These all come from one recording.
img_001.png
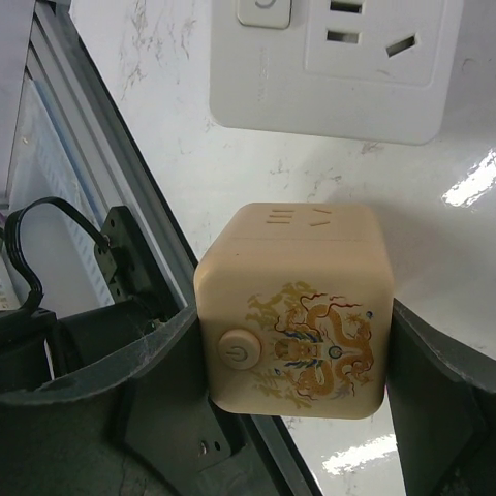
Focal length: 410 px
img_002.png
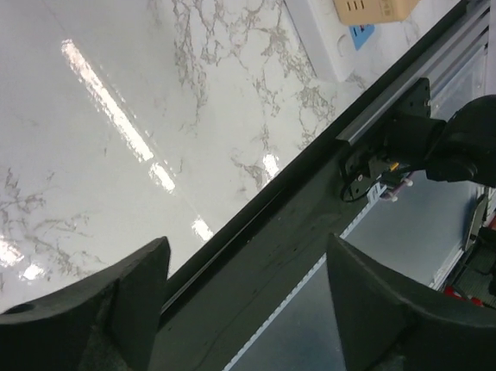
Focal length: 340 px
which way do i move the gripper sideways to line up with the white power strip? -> Right.
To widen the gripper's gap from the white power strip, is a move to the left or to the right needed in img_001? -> Left.
